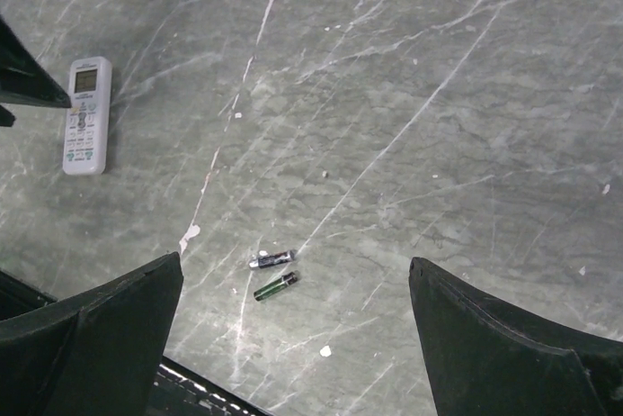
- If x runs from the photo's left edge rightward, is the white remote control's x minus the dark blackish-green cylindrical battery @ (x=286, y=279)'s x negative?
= yes
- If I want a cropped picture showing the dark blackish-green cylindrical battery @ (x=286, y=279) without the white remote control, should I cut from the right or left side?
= left
